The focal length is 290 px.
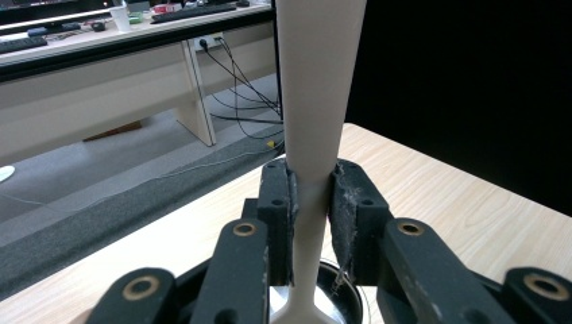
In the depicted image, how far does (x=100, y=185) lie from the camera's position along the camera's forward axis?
137.5cm

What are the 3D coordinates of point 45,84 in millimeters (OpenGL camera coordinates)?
(-844, 273, -1017)

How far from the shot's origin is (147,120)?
1857 millimetres

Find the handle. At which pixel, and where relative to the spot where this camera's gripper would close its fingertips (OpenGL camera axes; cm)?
(310,135), offset (-0.2, 1.5, 2.9)

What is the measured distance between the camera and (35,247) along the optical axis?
43.44 inches

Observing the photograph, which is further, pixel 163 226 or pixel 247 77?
pixel 247 77

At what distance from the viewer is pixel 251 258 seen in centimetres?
6.2

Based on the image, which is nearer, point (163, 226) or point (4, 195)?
point (163, 226)

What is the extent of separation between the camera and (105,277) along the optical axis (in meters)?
0.40

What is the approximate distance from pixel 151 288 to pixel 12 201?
1.74 meters

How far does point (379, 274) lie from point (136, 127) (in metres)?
1.96

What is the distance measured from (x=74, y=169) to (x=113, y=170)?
0.21m

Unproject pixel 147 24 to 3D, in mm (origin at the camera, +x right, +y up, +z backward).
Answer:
(-538, 533, -1129)

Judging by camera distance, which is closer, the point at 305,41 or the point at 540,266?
the point at 305,41

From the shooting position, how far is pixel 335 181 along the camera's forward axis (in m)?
0.10

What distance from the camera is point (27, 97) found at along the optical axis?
1003 millimetres

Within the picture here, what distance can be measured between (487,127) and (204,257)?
843 mm

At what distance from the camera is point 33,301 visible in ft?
1.24
